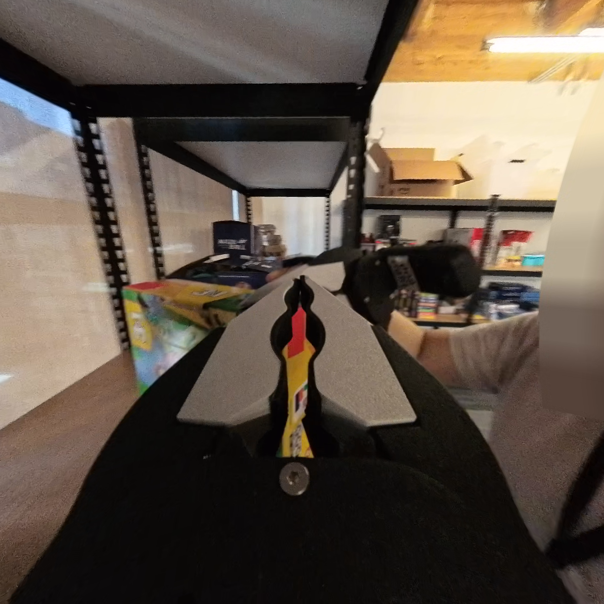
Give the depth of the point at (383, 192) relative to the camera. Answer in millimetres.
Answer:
About 2471 millimetres.
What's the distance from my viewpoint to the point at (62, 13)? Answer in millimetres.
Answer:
About 344 millimetres.
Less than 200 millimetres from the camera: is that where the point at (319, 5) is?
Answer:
No.
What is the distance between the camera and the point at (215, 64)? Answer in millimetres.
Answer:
About 446 millimetres.
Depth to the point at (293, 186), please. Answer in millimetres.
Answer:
About 1685 millimetres.
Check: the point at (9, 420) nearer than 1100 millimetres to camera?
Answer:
Yes.
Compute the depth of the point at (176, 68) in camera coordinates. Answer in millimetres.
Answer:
About 461 millimetres.
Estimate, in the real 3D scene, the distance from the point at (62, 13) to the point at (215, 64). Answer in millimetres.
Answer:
About 203 millimetres.
